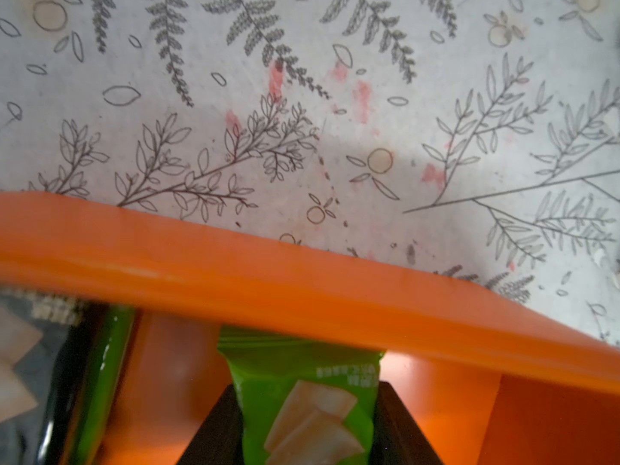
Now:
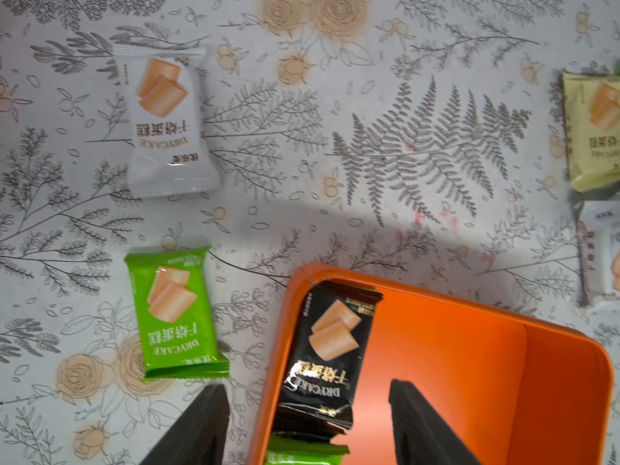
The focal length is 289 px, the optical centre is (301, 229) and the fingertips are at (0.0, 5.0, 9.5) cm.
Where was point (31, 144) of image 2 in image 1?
out of view
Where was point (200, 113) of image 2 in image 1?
out of view
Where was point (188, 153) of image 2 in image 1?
out of view
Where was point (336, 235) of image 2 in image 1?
[76, 127]
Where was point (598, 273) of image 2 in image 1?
out of view
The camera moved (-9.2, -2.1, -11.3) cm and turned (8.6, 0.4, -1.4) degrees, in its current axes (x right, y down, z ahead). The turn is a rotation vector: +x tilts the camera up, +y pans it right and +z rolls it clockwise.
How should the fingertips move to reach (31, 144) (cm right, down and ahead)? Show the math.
Same point in image 1: out of view, so can't triangulate
Depth ≈ 18.3 cm
Right of the camera ≈ -17.2 cm
Down from the camera ≈ -5.1 cm
Offset = (right, down, depth) − fingertips = (-17.2, -5.1, 18.3) − (0.0, 5.0, 9.5) = (-17.2, -10.1, 8.8) cm
Between the fingers? no
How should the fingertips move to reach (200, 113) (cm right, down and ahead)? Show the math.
Same point in image 1: out of view, so can't triangulate
Depth ≈ 18.5 cm
Right of the camera ≈ -6.5 cm
Down from the camera ≈ -7.0 cm
Offset = (right, down, depth) − fingertips = (-6.5, -7.0, 18.5) − (0.0, 5.0, 9.5) = (-6.5, -12.0, 9.0) cm
Between the fingers? no
